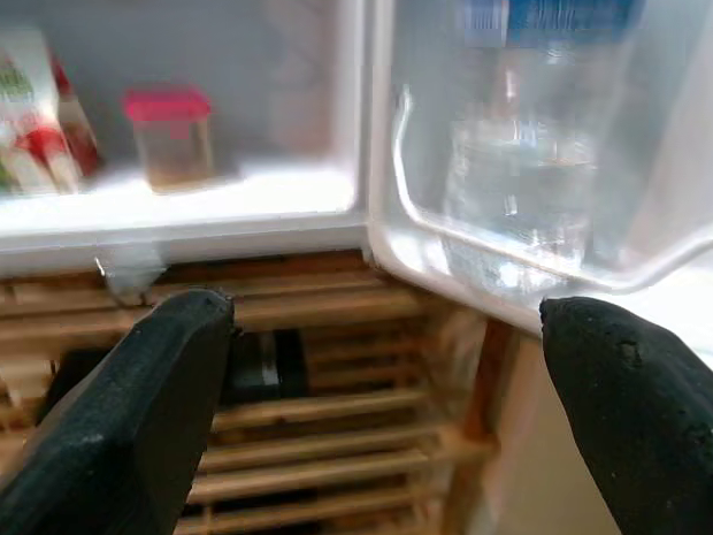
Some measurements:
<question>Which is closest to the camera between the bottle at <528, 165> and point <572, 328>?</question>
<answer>Point <572, 328> is closest.</answer>
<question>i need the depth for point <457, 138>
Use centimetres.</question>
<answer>It's roughly 20 centimetres from the lens.</answer>
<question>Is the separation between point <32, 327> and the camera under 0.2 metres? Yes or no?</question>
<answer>No</answer>
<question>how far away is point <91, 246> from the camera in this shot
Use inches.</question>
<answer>I'd estimate 14 inches.</answer>
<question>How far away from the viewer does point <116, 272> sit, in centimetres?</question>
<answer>Looks like 35 centimetres.</answer>
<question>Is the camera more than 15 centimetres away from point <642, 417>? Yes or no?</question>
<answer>No</answer>
